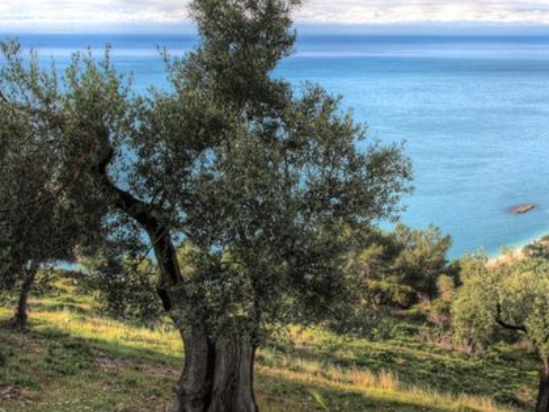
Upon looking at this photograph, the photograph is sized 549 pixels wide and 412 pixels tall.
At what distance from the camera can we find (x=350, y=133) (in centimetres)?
1331

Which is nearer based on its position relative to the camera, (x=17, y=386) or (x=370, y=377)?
(x=17, y=386)

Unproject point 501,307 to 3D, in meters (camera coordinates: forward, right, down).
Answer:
(23.08, 7.77, 3.48)

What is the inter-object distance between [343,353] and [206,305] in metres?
19.6

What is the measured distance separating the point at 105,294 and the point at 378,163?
583 centimetres

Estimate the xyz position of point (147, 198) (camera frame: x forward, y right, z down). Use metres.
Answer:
(12.29, -2.23, -0.12)

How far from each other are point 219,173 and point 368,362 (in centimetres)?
1978

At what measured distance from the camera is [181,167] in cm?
1202

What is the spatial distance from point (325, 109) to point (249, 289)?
15.6ft

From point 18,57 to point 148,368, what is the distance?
11769mm

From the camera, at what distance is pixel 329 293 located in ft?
39.9

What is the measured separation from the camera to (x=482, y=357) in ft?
121

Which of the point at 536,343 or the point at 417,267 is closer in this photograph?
the point at 536,343

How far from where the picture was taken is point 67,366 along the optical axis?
19.2 metres

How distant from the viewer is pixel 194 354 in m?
13.2

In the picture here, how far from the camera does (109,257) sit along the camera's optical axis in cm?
1290

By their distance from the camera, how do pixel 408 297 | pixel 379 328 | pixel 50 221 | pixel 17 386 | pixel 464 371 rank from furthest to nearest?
pixel 408 297
pixel 464 371
pixel 17 386
pixel 379 328
pixel 50 221

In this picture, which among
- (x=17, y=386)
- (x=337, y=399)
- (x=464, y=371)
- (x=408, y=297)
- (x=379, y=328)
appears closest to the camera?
(x=379, y=328)

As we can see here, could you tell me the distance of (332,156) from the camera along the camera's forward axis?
1296 centimetres

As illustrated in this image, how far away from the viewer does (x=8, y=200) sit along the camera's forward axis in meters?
11.4

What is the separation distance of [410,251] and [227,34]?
4966cm

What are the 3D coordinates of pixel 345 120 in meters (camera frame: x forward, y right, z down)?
(13.60, 1.40, -1.70)

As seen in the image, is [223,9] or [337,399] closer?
[223,9]
